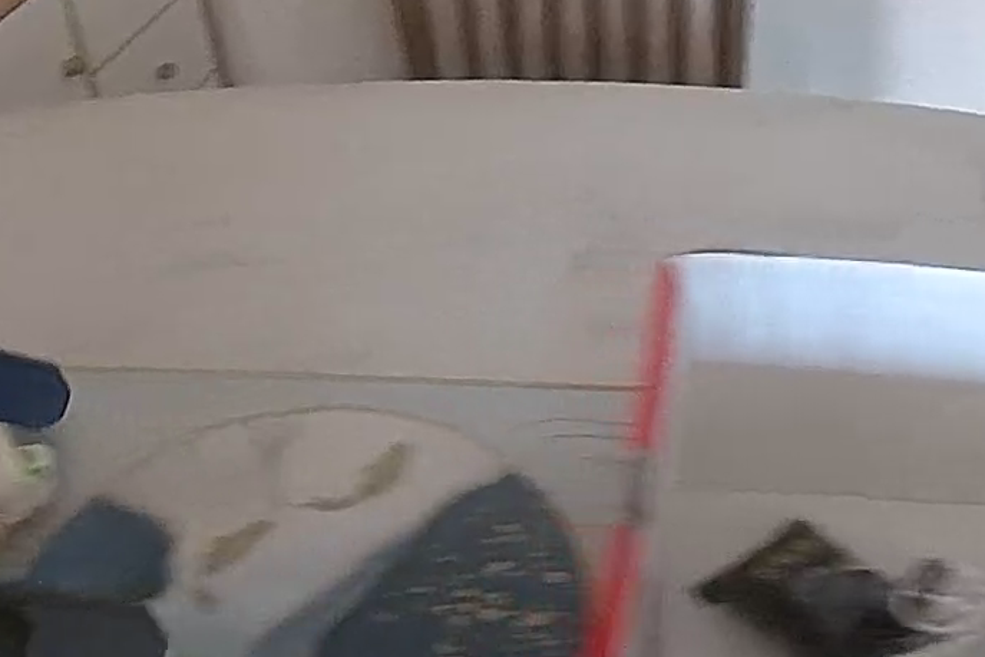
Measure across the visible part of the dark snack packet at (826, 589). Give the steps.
True size ≈ 3.7 cm
Endpoints: (787, 644), (852, 555)
Apparent size = √((852 - 787)² + (644 - 555)²) = 110 px
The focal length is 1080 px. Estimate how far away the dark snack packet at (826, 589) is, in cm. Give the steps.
Depth = focal length × true size / apparent size = 1080 × 3.7 / 110 = 36.3 cm
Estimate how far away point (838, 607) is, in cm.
34.1
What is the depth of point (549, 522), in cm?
42.4
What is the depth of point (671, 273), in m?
0.357
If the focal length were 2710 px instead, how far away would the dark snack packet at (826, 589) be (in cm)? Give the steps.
Depth = focal length × true size / apparent size = 2710 × 3.7 / 110 = 91.2 cm
